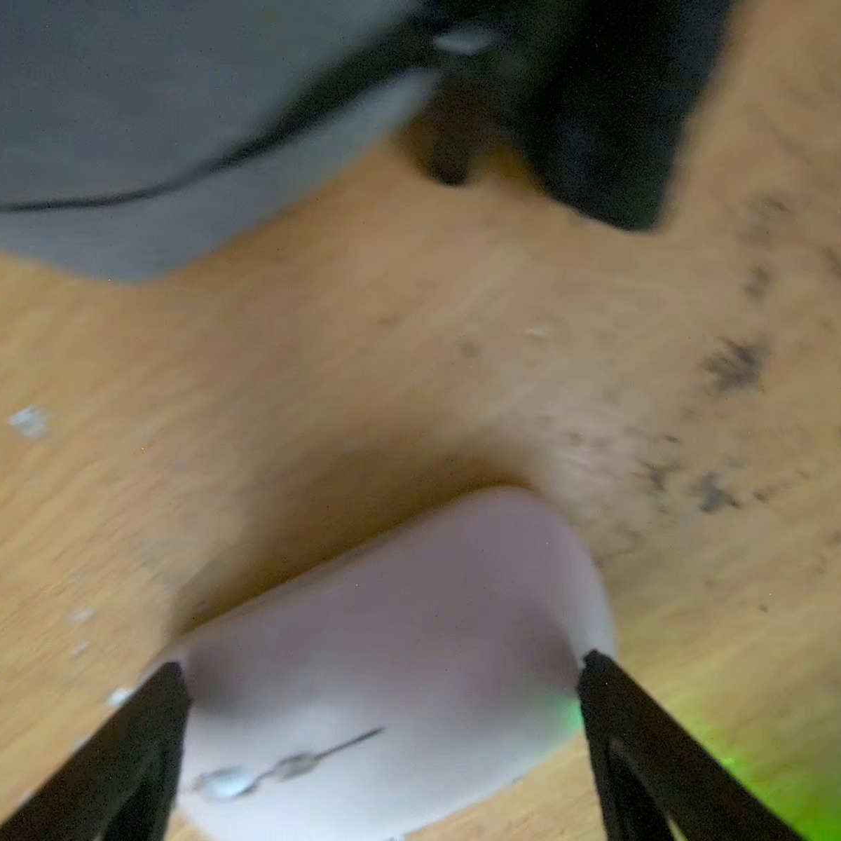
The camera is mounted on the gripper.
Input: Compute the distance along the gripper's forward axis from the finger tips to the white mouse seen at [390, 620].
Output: Around 0.6 cm
